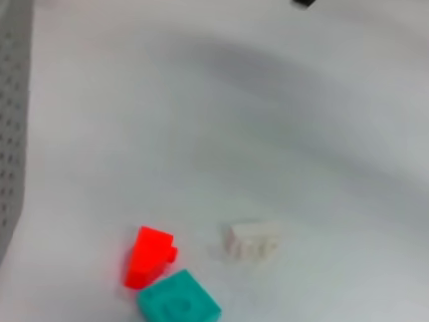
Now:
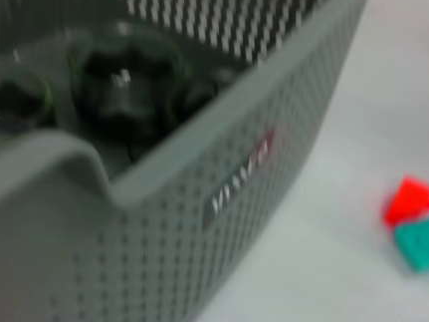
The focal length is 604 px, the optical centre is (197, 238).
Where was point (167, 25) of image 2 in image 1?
out of view
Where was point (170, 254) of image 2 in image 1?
out of view
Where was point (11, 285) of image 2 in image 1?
out of view
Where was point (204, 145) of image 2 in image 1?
out of view
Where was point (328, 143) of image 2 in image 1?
[45, 192]
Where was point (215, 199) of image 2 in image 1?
out of view
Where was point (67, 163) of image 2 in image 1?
out of view
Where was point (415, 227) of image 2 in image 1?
[160, 292]
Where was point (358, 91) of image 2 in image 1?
[75, 117]
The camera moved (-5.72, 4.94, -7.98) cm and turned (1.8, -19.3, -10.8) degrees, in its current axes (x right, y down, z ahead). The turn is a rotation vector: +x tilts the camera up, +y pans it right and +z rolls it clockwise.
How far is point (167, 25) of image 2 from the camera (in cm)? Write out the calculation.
Match in image 1: out of view, so can't triangulate
Estimated depth ≈ 45.4 cm
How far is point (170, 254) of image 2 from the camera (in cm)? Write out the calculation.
Match in image 1: out of view, so can't triangulate
Estimated depth ≈ 23.2 cm
